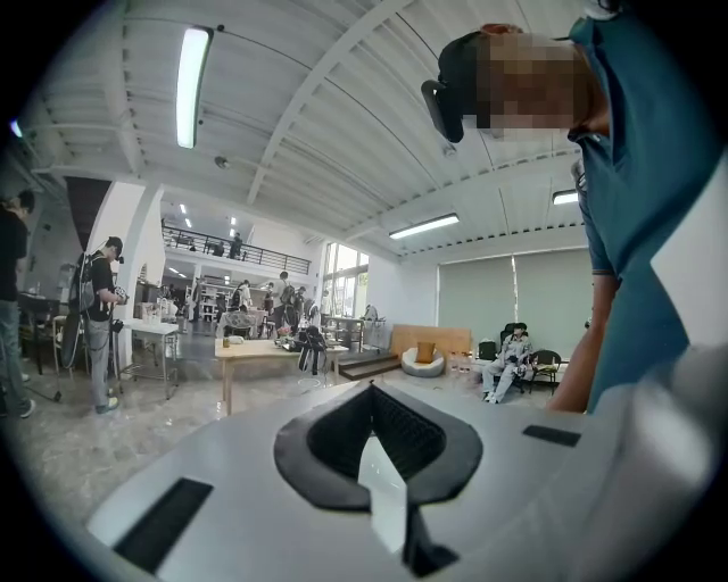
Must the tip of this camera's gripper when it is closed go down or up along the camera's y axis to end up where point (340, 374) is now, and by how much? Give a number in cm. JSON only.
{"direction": "down", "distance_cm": 150.8}

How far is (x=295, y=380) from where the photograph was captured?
255.8 centimetres

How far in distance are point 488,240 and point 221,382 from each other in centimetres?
540.8

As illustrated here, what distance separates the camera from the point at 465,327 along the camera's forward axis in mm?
3457

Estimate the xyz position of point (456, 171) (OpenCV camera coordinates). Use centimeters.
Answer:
(105.3, -142.2, 163.1)

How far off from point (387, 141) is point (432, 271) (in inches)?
125.54

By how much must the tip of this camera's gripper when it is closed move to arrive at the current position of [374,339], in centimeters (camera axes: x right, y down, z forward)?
(21.6, 124.5, 450.6)

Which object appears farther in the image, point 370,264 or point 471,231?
point 370,264

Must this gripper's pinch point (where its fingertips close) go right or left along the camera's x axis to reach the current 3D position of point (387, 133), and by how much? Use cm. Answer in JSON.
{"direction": "right", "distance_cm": 19.0}

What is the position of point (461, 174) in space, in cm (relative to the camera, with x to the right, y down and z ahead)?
(112.7, -140.8, 166.1)

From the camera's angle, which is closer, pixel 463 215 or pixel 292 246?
pixel 463 215

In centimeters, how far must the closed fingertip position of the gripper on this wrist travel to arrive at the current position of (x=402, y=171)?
228.0

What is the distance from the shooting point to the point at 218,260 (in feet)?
15.51

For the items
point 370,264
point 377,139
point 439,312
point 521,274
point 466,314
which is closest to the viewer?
point 377,139

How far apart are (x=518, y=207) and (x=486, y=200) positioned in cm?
58.9

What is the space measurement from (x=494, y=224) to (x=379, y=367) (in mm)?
3606

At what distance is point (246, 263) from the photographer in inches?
199.29

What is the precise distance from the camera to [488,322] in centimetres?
313.1

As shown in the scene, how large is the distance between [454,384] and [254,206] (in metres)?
4.62

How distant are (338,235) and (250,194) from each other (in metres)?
1.77

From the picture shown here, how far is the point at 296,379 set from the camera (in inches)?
102.49

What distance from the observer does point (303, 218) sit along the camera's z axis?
282.8cm

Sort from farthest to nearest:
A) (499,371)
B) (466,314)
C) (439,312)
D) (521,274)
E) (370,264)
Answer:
(370,264)
(439,312)
(466,314)
(521,274)
(499,371)

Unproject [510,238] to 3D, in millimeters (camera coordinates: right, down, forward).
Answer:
(2909, -1101, 2807)

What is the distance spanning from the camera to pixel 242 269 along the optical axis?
5.06m

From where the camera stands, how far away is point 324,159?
65.48 inches

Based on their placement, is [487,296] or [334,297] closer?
[487,296]
